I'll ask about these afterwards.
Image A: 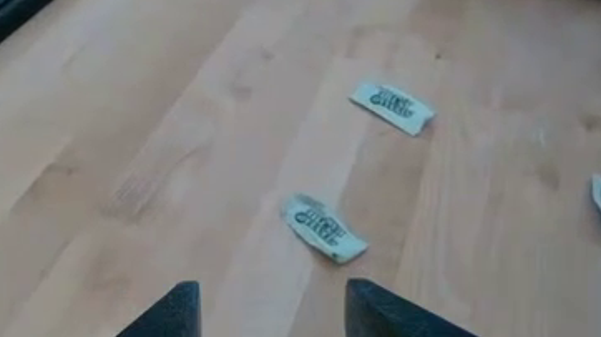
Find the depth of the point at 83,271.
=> 293 mm
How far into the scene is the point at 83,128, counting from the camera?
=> 367 mm
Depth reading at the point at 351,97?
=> 440 mm
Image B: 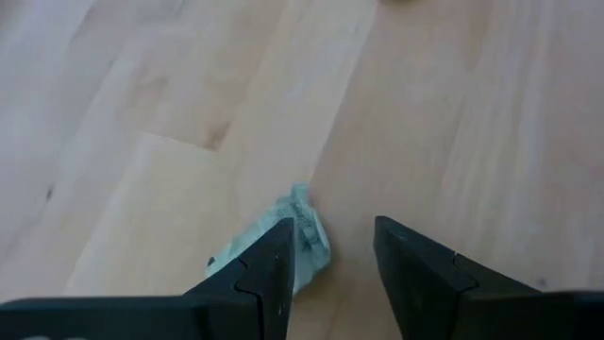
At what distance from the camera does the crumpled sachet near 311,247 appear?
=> 104 mm
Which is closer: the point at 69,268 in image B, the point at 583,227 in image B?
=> the point at 583,227 in image B
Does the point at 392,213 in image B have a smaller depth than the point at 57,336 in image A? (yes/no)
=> yes
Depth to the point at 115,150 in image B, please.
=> 145 mm
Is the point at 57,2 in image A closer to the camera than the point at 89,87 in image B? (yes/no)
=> no
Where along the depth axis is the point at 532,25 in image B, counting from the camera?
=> 108 mm
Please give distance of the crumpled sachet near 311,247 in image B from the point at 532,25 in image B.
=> 111 mm
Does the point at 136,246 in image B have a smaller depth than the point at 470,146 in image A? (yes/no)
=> yes
